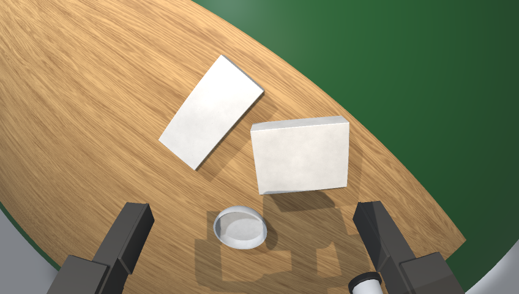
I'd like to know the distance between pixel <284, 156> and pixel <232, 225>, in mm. 189 millimetres.
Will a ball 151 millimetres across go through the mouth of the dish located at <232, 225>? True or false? False.
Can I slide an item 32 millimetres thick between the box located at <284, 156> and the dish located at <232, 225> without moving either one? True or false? True.
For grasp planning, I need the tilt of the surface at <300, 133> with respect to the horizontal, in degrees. 0 degrees.
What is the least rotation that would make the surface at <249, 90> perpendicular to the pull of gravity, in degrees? 0 degrees.
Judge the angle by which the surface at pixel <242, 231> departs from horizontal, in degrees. 0 degrees.
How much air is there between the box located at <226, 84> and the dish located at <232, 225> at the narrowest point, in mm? 91 millimetres.
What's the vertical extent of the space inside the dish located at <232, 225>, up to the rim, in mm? 18 millimetres.
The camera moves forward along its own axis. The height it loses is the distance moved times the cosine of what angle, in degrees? 22 degrees.
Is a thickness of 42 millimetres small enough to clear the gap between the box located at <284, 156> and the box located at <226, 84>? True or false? False.
